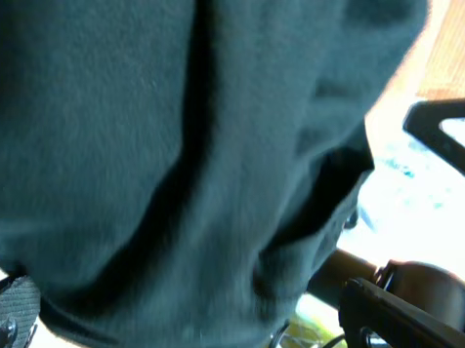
L/R offset from the gripper to the black garment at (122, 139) ... 0.7 in left
depth at the black garment ... 3.5 in
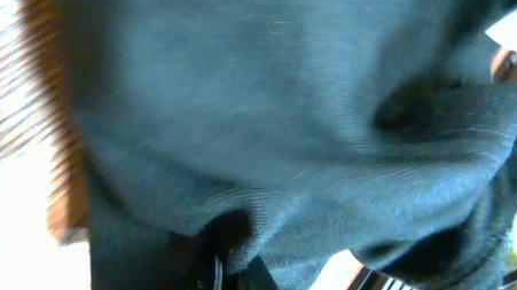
L/R offset from the gripper to the black garment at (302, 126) ... 1.1 in right
depth at the black garment ... 5.5 in
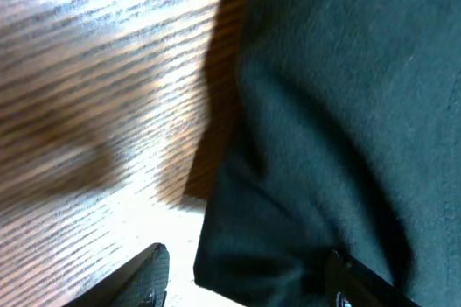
L/R offset from the gripper to the black garment at (380, 132) ... 1.6 in right
depth at the black garment at (380, 132) ... 3.3 in
